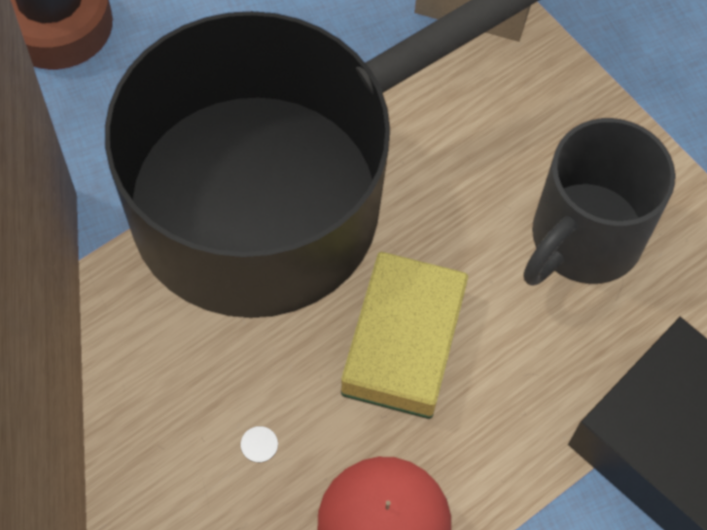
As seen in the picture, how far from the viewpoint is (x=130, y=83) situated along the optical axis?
0.81 meters

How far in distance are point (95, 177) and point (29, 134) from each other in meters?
0.18

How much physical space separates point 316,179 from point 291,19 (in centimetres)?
11.1

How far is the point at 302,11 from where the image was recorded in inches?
37.21

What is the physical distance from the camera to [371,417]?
2.671 feet

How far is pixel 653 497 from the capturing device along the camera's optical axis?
76.5 cm

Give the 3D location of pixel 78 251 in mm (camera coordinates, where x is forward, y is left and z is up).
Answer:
(856, 177, 9)

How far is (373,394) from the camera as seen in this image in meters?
0.80

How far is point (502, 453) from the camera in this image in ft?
2.65

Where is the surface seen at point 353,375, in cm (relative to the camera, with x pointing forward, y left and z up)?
(79.4, 0.0, -6.6)

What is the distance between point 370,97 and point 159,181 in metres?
0.16

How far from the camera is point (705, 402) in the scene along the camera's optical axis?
0.78m

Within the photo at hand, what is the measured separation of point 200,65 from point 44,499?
1.069ft

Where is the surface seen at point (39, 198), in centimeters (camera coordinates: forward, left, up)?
(71.9, 17.0, 3.6)

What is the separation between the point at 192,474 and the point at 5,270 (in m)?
0.24

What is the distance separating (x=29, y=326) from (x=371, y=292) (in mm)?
237

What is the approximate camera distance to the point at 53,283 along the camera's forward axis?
74.2 cm

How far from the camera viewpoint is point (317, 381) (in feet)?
2.70
